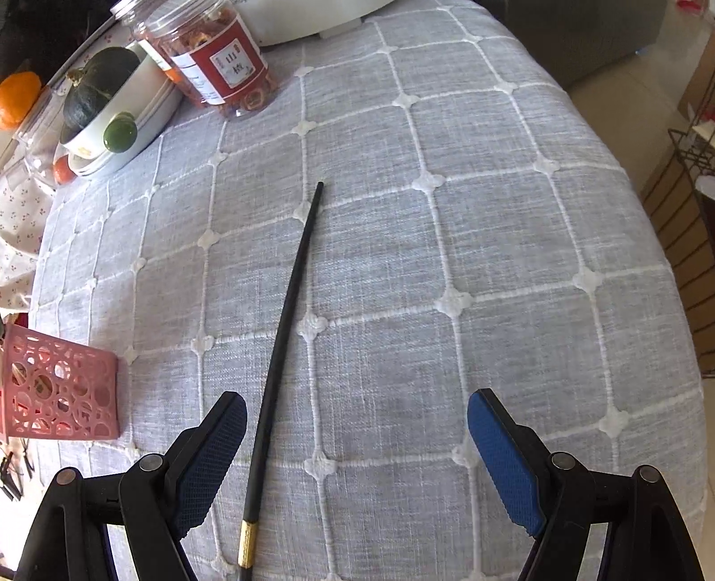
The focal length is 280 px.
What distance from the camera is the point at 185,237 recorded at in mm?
209

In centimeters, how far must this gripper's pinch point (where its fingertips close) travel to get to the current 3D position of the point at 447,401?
4.3

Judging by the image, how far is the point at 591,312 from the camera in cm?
13.2

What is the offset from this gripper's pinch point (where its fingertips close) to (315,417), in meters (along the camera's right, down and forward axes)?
(-0.022, 0.021, 0.025)

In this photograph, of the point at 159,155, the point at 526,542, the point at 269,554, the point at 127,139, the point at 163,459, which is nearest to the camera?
the point at 163,459

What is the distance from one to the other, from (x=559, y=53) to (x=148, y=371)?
2.363 ft

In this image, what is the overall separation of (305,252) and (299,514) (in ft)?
0.466

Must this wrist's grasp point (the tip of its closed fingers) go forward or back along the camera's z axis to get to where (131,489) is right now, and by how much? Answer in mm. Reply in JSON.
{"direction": "back", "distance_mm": 75}

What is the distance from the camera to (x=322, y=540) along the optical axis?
0.133 meters

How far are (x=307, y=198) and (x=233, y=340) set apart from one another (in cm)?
9.5

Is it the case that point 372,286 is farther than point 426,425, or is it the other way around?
point 372,286

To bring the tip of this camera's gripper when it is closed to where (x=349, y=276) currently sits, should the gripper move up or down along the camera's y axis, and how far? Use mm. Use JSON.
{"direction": "up", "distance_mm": 49}

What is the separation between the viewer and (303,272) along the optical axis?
177 millimetres

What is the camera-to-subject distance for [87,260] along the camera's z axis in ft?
0.783

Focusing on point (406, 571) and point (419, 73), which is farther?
point (419, 73)

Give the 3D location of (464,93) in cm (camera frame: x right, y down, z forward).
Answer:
(7.3, -14.1, 18.2)

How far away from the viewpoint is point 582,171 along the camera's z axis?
0.150 meters

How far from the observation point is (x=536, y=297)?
5.60 inches

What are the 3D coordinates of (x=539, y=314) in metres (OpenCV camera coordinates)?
(0.087, 0.007, 0.139)

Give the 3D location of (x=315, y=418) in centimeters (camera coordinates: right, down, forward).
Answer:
(-2.1, 5.8, 15.4)

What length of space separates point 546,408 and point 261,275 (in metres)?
0.166

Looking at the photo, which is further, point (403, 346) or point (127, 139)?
point (127, 139)

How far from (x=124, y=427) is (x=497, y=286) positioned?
0.261 metres

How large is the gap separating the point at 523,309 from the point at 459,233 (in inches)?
2.00

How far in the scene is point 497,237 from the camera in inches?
6.09

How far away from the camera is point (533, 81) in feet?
0.561

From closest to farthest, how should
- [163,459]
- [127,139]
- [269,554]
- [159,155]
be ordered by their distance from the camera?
[163,459] < [269,554] < [127,139] < [159,155]
